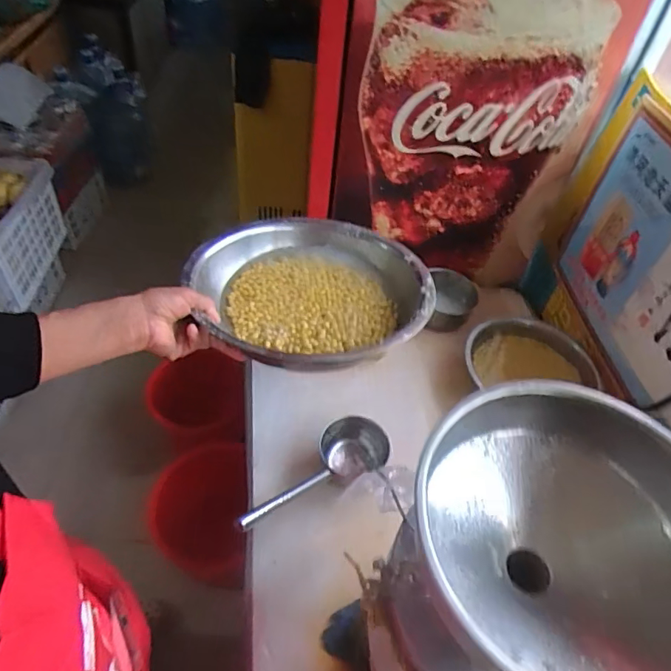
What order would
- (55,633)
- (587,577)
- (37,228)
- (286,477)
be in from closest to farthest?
(55,633), (587,577), (286,477), (37,228)

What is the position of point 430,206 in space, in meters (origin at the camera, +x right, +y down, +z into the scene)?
(0.248, -0.337, 1.315)

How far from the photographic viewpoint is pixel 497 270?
1.51 meters

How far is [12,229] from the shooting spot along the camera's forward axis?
169.4 centimetres

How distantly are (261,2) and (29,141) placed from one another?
1.10 m

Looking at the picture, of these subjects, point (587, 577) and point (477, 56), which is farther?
point (477, 56)

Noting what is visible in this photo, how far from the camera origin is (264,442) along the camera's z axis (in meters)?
1.11

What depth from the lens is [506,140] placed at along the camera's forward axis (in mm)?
1191

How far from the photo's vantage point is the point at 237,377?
1.44 m

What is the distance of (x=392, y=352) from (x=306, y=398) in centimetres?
25.8

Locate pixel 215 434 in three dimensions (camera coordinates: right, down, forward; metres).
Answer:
(-0.323, 0.266, 1.357)

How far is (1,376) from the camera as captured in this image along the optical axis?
491 mm

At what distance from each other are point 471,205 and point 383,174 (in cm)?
25.5

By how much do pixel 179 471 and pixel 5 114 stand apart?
164.1 cm

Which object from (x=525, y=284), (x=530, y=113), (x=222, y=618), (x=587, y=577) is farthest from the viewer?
(x=525, y=284)

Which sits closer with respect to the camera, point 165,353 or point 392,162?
point 165,353

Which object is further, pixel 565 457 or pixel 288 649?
pixel 288 649

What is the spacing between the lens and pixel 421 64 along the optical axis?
41.94 inches

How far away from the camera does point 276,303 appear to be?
2.283ft

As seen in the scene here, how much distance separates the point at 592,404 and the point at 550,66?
0.91m

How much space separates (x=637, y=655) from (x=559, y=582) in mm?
74

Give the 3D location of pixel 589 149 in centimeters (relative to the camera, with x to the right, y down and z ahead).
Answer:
(65.5, -47.9, 130.0)

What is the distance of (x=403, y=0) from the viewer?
0.98 meters
